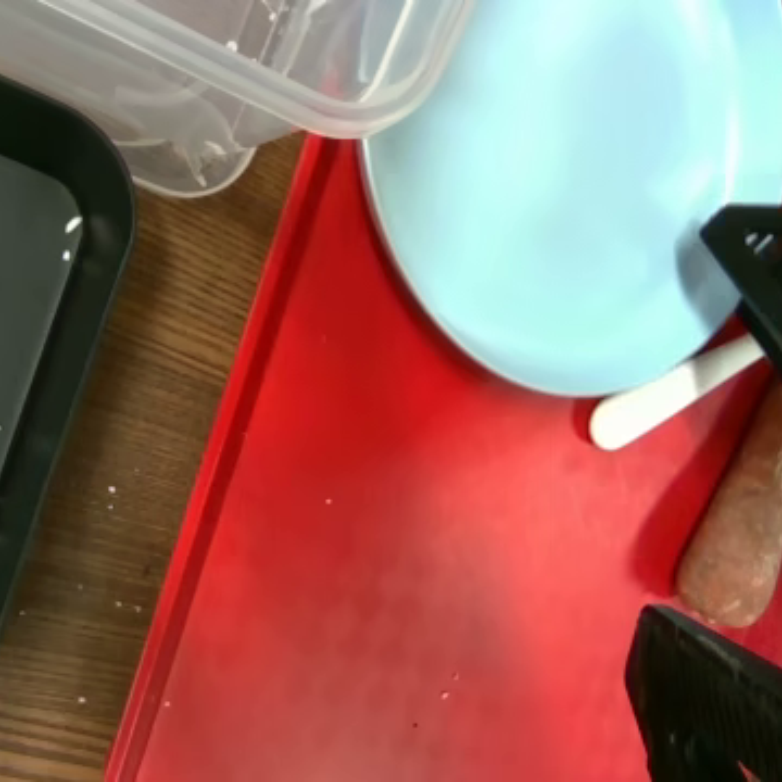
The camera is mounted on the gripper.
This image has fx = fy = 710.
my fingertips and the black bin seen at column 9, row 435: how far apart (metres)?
0.14 m
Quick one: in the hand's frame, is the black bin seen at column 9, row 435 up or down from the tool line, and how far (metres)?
down by 0.03 m
